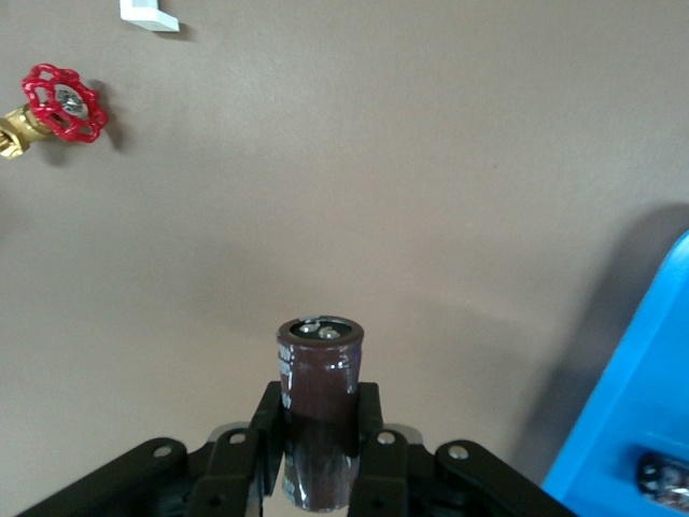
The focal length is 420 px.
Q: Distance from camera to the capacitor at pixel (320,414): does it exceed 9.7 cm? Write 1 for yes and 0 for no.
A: 1
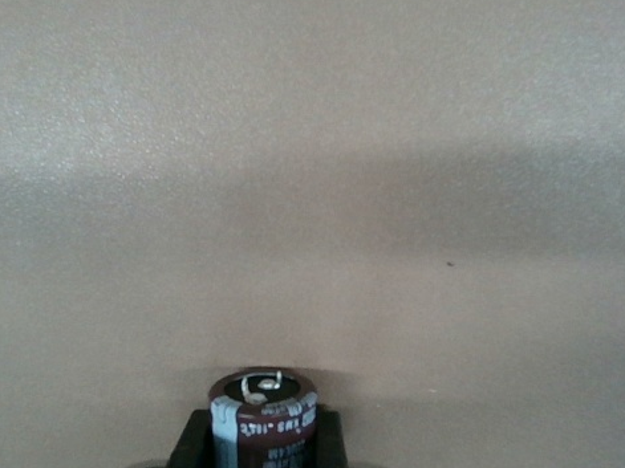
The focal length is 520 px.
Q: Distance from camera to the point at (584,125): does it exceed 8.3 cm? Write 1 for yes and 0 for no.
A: 1
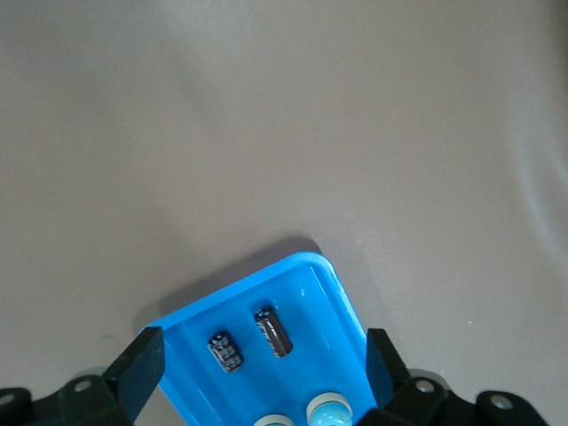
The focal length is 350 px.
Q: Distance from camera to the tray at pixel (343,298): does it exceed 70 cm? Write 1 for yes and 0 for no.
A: 0
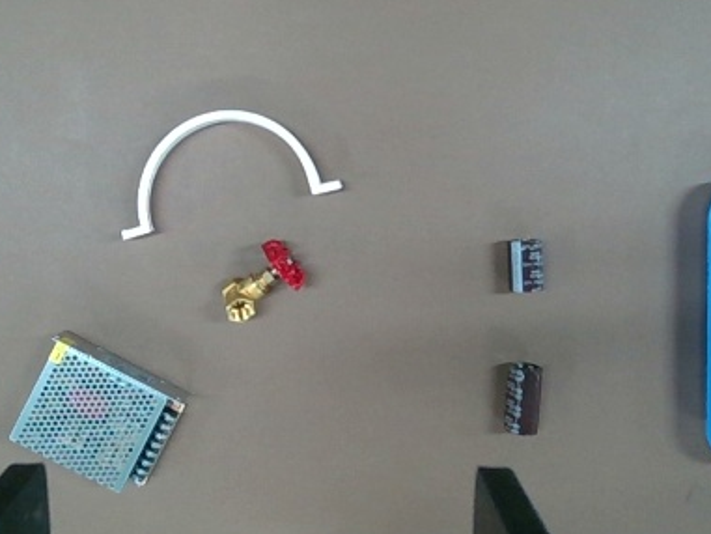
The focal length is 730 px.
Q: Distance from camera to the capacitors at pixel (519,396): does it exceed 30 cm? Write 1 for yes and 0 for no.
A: 1
